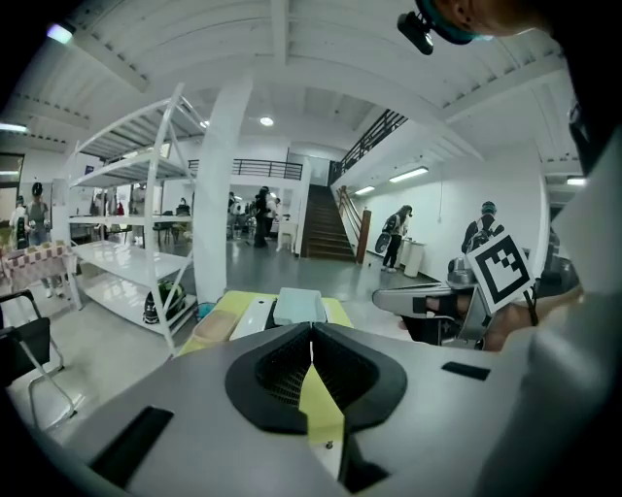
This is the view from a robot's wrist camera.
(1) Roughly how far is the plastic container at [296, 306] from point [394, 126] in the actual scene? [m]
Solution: 4.00 m
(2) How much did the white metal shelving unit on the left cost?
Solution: Can't tell from the photo.
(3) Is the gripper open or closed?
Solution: Closed, or nearly closed.
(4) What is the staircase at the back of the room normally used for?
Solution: Walking between floors.
